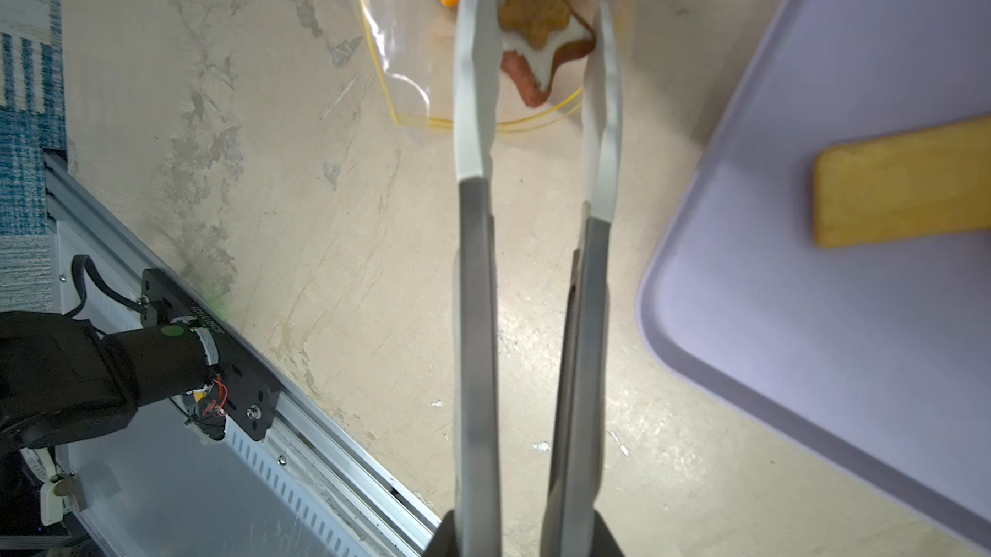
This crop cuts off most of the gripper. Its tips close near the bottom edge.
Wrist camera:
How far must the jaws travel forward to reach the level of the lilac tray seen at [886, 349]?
7.7 cm
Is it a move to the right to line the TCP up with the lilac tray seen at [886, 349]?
Yes
